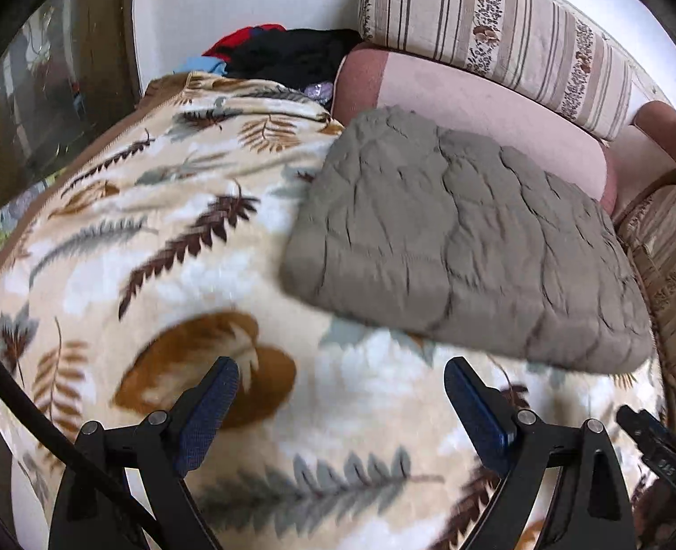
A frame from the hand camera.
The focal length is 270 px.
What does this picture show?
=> A folded grey quilted item lies on a cream leaf-patterned cover, with cushions and a small heap of cloth behind it and a black gripper in the foreground.
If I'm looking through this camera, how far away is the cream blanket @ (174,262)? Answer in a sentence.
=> I'd estimate 10.2in.
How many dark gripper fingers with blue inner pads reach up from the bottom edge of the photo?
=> Two fingers
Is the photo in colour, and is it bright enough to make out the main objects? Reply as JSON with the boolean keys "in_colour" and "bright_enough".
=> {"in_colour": true, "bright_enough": true}
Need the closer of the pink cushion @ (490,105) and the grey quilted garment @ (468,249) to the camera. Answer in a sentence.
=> The grey quilted garment is in front.
